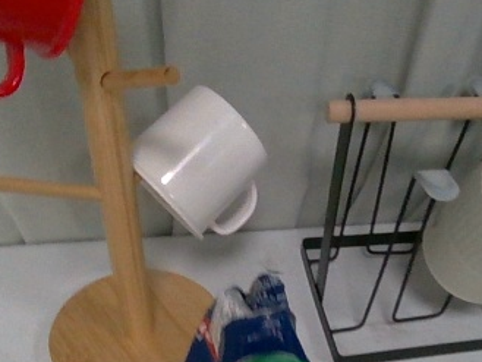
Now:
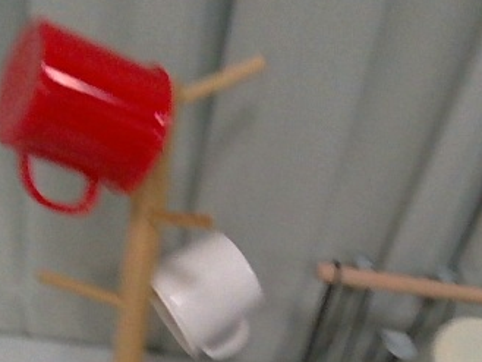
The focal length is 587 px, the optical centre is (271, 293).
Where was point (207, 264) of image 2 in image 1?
[193, 127]
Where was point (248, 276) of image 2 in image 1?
[244, 132]
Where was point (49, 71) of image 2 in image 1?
out of view
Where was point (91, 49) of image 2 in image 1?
out of view
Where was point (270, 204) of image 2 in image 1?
[256, 36]
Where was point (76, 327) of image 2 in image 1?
[72, 224]
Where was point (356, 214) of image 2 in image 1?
[365, 29]
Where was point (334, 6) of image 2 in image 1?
out of view
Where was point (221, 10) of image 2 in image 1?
out of view
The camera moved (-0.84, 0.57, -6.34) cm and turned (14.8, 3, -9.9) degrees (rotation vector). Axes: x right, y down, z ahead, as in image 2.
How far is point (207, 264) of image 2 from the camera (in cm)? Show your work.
Same point in image 1: (193, 127)
Lens distortion: small
Corrected for the turn = (193, 127) rotated by (-14.8, -3, 9.9) degrees = (181, 269)
Shift in x = 181 − 207 = -26 px
Pixels from centre = 181 − 271 = -90 px
Depth = (focal length × move right − pixels from centre × move ahead) ÷ shift = (587 × (-0.84) − (-90) × (-6.34)) ÷ (-26) = (-493.08 − 570.6) ÷ (-26) = -1063.68 ÷ (-26) = 40.9 cm
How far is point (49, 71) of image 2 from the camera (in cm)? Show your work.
Same point in image 1: out of view, so can't triangulate
Depth ≈ 26.4 cm
